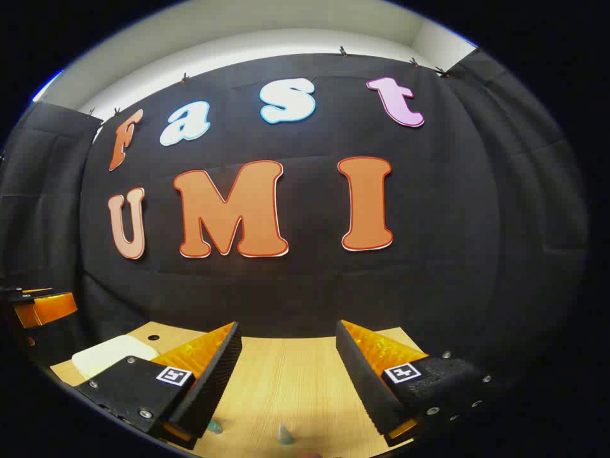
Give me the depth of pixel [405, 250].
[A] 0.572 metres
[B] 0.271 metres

A

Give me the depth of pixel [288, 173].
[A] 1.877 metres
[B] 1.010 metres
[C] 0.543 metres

C

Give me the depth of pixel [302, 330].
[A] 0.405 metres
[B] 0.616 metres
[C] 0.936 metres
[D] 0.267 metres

B

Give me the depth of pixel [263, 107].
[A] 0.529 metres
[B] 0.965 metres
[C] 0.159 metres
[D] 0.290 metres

A

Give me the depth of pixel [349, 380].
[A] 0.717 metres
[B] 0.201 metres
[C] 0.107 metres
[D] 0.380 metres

D

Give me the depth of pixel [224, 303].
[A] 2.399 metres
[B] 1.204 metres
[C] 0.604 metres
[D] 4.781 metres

C

